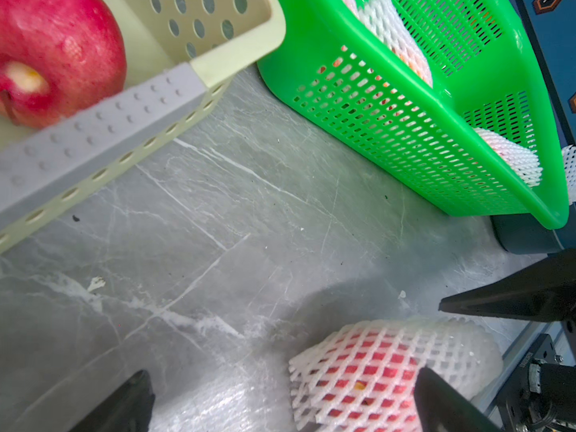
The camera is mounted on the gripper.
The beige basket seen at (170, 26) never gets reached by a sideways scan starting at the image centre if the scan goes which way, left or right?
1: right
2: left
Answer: 1
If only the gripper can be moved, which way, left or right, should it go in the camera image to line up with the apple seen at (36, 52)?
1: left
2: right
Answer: 1
